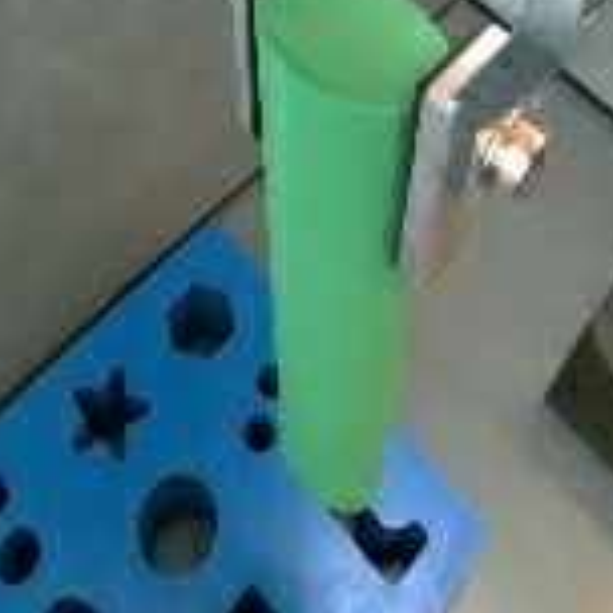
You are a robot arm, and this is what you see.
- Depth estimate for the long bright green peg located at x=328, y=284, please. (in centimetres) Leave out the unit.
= 15.6
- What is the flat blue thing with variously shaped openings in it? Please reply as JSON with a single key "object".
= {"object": "board with shaped holes"}
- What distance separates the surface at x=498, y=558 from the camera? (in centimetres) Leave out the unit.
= 39.0
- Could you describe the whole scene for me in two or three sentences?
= Metal gripper jaws hold a long green peg with a smooth, rounded side over a blue board. The board has holes of several shapes, including a star, a hexagon and circles, and it rests on a grey surface. A dark block is partly visible at the right edge.
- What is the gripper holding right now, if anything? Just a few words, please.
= A long green peg.
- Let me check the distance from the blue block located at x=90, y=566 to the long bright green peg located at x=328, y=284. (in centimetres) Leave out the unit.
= 23.0
